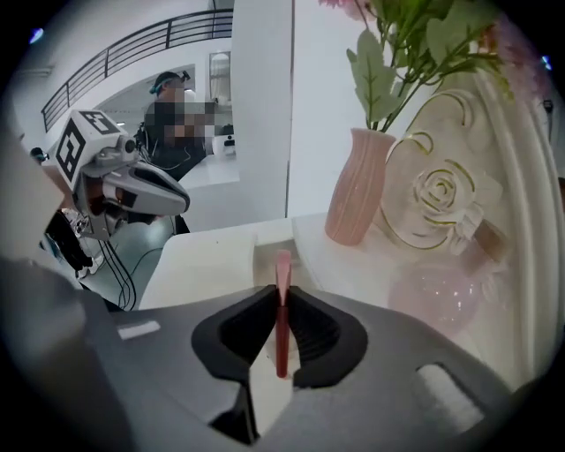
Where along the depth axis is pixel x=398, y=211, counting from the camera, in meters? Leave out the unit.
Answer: 0.142
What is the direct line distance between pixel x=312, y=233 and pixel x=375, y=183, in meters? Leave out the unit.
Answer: 0.100
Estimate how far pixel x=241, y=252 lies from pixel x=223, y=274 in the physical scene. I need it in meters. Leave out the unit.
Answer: 0.057
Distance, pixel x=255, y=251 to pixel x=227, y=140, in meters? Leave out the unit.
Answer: 1.918
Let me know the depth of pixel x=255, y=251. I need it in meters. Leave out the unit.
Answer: 0.185
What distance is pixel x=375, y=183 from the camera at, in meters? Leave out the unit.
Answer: 0.113
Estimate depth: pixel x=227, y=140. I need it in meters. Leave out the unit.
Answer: 1.563
